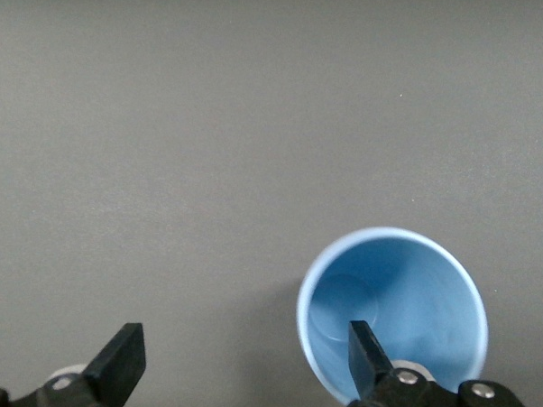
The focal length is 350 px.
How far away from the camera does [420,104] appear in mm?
285

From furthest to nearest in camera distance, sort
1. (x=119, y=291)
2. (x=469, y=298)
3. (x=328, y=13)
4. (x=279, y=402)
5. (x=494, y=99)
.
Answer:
(x=328, y=13), (x=494, y=99), (x=119, y=291), (x=279, y=402), (x=469, y=298)

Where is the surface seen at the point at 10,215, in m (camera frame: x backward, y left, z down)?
(-0.280, 0.212, 0.010)

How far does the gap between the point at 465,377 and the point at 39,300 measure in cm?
28.9

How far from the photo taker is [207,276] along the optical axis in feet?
0.85

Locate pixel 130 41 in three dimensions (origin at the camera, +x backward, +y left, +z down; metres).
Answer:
(-0.314, 0.126, -0.144)

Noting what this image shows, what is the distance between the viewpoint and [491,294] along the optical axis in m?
0.25

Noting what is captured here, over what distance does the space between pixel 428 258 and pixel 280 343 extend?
4.69 inches

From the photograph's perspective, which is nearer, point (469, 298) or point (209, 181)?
point (469, 298)

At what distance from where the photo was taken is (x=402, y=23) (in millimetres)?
304

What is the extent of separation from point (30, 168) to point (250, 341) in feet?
0.76

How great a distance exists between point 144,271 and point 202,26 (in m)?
0.22

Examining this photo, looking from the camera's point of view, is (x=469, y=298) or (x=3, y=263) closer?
(x=469, y=298)

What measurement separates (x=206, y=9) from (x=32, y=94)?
0.17 metres

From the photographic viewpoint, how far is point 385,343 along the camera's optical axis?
0.22 metres

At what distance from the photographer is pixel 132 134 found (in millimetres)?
292

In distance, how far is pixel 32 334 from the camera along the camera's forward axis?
0.26m

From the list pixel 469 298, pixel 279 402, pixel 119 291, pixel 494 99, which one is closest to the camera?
pixel 469 298

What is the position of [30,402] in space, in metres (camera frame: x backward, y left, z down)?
(-0.103, 0.073, 0.060)

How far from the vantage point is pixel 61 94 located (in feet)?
1.00

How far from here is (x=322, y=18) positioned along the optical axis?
12.18 inches

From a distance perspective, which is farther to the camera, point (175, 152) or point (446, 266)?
point (175, 152)

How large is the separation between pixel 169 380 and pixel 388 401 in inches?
7.76
